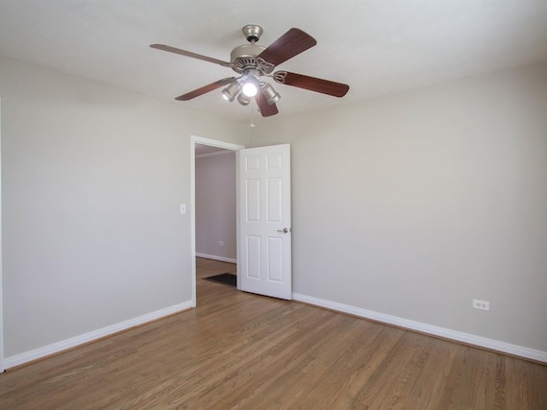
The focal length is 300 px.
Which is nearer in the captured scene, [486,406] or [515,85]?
[486,406]

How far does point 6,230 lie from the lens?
2.40 metres

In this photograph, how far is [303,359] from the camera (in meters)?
2.53

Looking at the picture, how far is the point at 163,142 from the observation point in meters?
3.46

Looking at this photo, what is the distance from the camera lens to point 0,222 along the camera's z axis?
2.37 metres

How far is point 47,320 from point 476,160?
13.3 ft

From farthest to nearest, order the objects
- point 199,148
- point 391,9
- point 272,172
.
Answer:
point 199,148 > point 272,172 > point 391,9

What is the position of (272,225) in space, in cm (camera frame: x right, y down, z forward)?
(-1, 28, 406)

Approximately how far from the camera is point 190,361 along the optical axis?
250 centimetres

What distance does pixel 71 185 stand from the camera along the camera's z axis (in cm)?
274

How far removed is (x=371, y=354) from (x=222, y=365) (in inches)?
50.5

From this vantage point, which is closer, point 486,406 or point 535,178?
point 486,406

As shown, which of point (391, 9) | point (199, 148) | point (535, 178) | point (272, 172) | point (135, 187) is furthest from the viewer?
point (199, 148)

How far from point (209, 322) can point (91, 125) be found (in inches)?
91.8

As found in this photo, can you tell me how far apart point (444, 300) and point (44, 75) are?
165 inches

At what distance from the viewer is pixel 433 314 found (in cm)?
297

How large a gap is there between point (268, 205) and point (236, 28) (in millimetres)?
2426

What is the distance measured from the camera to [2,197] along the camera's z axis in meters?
2.38

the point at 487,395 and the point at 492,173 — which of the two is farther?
the point at 492,173

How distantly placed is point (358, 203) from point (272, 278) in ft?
5.14

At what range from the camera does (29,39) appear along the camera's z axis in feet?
7.01

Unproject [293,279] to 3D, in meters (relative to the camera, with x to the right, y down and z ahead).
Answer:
(0.27, 1.01, 4.03)

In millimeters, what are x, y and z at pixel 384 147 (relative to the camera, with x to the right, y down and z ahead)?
(1203, -627, 3237)
